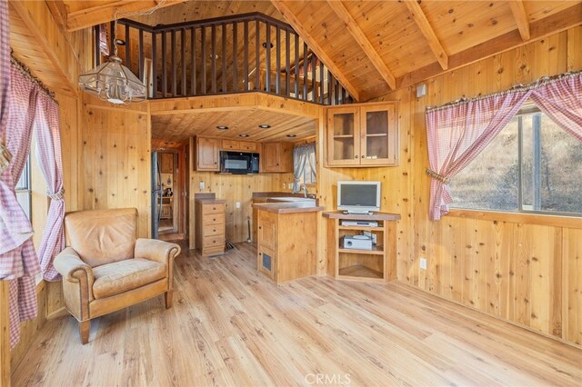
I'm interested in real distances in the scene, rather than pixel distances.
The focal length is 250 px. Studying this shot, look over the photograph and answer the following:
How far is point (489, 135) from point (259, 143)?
3867mm

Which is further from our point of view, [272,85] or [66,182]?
[272,85]

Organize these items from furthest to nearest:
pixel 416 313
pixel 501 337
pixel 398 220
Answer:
1. pixel 398 220
2. pixel 416 313
3. pixel 501 337

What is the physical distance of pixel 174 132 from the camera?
4250 mm

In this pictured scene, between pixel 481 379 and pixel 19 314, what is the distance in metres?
3.06

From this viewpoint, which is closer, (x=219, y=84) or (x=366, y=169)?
(x=366, y=169)

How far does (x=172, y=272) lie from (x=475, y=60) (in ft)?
11.8

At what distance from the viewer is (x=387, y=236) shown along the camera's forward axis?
10.2 ft

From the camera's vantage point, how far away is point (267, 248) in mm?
3361

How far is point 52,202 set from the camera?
230cm

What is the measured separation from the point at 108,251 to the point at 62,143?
114 centimetres

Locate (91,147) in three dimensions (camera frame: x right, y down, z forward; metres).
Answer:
(-2.22, -0.51, 2.81)

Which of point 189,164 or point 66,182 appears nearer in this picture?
point 66,182

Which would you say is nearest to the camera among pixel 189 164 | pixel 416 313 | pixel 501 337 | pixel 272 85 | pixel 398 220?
pixel 501 337

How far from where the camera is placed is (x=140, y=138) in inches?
119

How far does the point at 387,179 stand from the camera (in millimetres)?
3332

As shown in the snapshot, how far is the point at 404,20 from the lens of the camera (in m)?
2.53

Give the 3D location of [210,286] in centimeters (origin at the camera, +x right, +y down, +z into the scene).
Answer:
(-98, 113, 306)

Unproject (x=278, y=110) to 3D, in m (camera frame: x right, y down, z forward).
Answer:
(-0.15, -1.02, 3.09)

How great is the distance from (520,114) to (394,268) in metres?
2.07

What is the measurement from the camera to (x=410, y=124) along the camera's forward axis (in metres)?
3.06

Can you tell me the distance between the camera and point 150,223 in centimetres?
313

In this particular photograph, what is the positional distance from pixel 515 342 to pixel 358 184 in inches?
80.4
